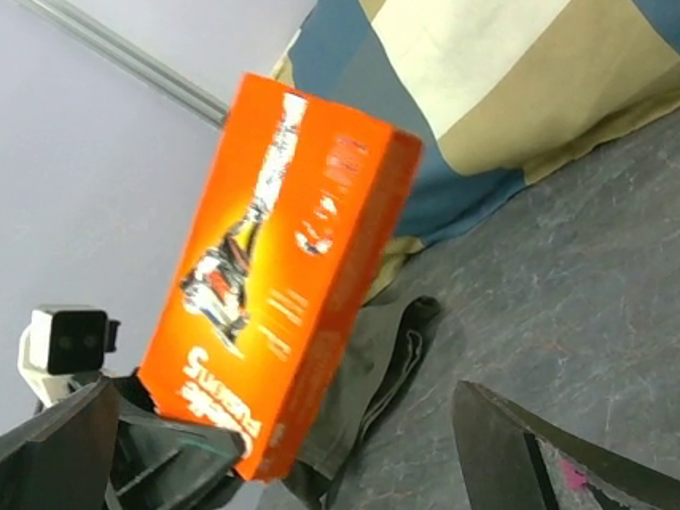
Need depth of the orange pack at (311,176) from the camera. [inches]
About 10.8 inches
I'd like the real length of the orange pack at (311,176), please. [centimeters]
About 16.2 centimeters
